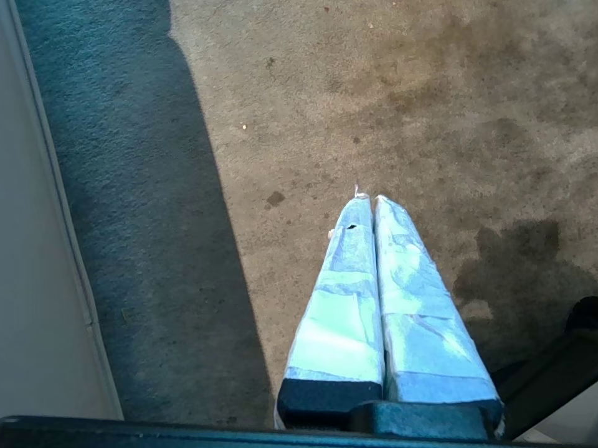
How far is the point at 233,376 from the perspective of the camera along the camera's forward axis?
1.949ft

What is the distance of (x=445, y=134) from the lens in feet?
1.785

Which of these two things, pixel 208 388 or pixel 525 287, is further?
pixel 208 388

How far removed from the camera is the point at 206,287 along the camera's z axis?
0.594m

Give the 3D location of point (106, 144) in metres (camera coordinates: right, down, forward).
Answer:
(-0.275, -0.114, 0.605)

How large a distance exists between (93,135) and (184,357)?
347 mm

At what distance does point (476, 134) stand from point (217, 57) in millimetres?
379

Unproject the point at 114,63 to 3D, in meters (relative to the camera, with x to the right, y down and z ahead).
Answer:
(-0.261, -0.228, 0.599)

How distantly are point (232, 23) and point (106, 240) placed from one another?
1.180 feet

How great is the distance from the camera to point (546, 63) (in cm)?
52.3

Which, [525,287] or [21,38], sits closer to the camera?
[21,38]

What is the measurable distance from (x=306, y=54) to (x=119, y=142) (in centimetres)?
29.5

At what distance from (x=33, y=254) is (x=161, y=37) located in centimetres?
35.8

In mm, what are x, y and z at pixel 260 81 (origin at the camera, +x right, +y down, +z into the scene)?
(-52, -200, 574)

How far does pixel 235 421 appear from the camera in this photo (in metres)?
0.593

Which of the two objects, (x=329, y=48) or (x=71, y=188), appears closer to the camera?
(x=329, y=48)

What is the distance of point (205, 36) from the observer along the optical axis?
1.908ft

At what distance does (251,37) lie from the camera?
0.573 m

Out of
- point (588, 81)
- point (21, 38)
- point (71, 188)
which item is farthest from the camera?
point (71, 188)

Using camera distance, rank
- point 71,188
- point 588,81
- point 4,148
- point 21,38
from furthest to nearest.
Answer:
point 71,188, point 588,81, point 21,38, point 4,148

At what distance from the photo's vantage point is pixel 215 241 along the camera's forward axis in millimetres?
590

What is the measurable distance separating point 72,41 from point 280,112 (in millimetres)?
317

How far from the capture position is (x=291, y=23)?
22.26 inches
